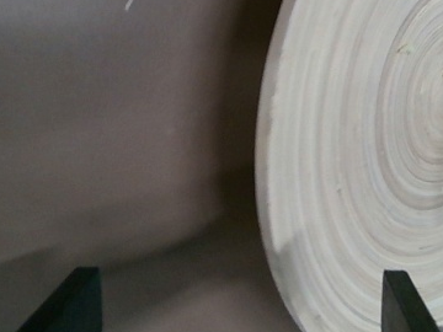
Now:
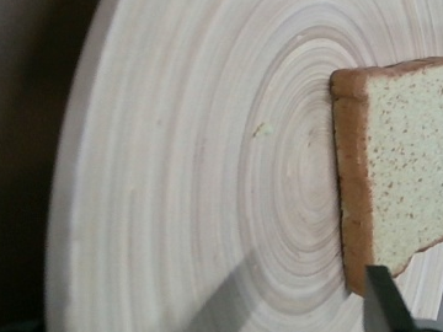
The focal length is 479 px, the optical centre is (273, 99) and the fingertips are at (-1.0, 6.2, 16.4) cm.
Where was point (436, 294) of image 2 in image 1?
out of view
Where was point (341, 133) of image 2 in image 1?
out of view
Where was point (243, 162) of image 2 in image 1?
[386, 68]
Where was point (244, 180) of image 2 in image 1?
[385, 82]
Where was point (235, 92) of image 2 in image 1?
[394, 12]
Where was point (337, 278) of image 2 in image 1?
out of view
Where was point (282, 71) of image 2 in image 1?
[429, 7]
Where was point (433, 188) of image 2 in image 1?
out of view
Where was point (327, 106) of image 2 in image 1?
out of view
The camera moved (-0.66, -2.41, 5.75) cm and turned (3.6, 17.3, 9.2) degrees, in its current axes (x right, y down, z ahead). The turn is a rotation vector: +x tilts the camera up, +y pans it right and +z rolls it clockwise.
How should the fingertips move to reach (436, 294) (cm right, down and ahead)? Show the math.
Match in image 1: out of view, so can't triangulate
Depth by eye ≈ 30.7 cm
Right of the camera = (x − centre x) × depth ÷ focal length = (436 − 273) × 30.7 ÷ 479 = 10.4 cm
Down from the camera = (y − centre y) × depth ÷ focal length = (294 − 99) × 30.7 ÷ 479 = 12.5 cm
Offset = (right, down, depth) − fingertips = (10.4, 12.5, 30.7) − (-1.0, 6.2, 16.4) = (11.4, 6.3, 14.3) cm
Is that point where the fingertips would close? no
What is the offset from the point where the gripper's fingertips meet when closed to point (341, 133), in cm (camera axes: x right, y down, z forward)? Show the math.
Match in image 1: out of view, so can't triangulate
Depth by eye ≈ 21.2 cm
Right of the camera = (x − centre x) × depth ÷ focal length = (341 − 273) × 21.2 ÷ 479 = 3.0 cm
Down from the camera = (y − centre y) × depth ÷ focal length = (133 − 99) × 21.2 ÷ 479 = 1.5 cm
Offset = (right, down, depth) − fingertips = (3.0, 1.5, 21.2) − (-1.0, 6.2, 16.4) = (4.0, -4.7, 4.8) cm
Is that point where the fingertips would close? no
